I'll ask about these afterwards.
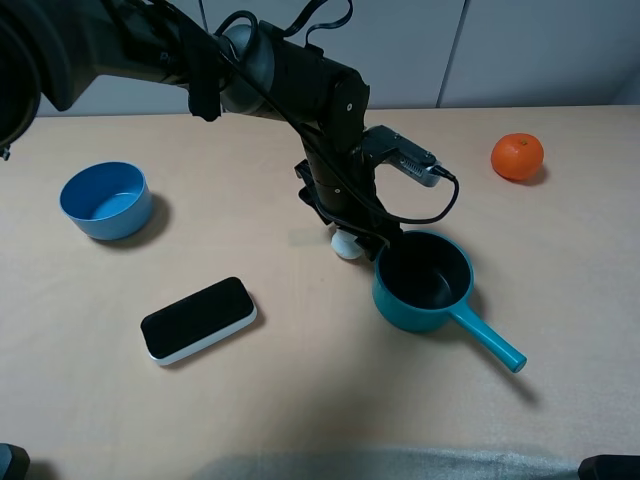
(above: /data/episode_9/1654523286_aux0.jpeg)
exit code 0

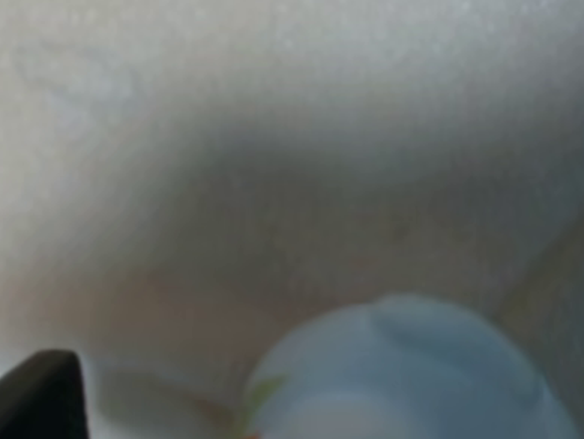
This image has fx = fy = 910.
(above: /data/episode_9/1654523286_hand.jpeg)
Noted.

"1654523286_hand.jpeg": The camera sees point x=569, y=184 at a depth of 13.8 cm.
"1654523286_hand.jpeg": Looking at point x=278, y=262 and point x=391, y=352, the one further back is point x=278, y=262.
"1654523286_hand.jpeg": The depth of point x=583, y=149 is 13.6 cm.
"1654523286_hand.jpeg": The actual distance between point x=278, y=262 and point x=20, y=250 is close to 3.8 cm.
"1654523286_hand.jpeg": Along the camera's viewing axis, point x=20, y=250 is 13.9 cm out.
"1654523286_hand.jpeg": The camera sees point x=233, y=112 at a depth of 13.4 cm.
